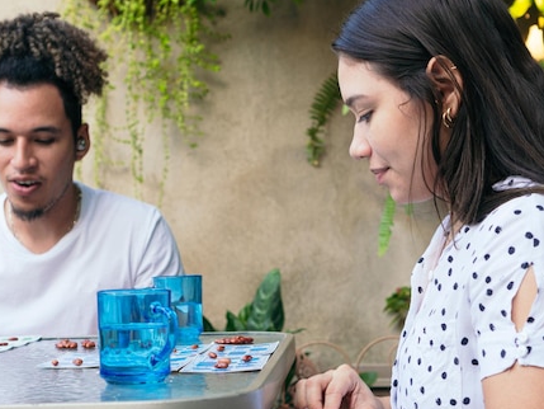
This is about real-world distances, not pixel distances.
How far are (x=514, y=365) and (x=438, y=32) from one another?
0.48 m

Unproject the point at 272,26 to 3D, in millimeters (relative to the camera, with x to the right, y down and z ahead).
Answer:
(0, -704, 3814)

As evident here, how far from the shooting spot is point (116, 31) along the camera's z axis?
374 centimetres

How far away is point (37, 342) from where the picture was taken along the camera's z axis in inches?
77.8

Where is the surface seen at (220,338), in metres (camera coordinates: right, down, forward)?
(-0.11, 0.27, 1.95)

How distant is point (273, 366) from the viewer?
4.77 ft

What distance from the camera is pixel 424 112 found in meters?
1.36

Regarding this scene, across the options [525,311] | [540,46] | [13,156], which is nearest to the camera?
[525,311]

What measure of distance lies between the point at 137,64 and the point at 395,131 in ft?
8.26

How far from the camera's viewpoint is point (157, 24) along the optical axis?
3783 millimetres

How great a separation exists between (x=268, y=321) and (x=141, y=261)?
30.5 inches

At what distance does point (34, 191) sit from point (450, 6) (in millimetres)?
1453

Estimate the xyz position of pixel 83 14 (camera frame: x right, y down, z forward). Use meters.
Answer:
(-0.74, -0.75, 3.79)

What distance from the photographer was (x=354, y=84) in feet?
4.63

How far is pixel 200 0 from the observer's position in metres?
3.79

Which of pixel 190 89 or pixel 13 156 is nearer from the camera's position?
pixel 13 156

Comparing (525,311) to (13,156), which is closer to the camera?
(525,311)

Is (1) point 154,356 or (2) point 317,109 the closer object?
(1) point 154,356

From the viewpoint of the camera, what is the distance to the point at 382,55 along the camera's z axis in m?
1.37

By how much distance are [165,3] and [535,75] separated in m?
2.53

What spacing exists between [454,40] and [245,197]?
250cm

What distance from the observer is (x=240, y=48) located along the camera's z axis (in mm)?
3809

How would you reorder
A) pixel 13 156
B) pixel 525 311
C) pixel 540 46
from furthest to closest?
1. pixel 540 46
2. pixel 13 156
3. pixel 525 311
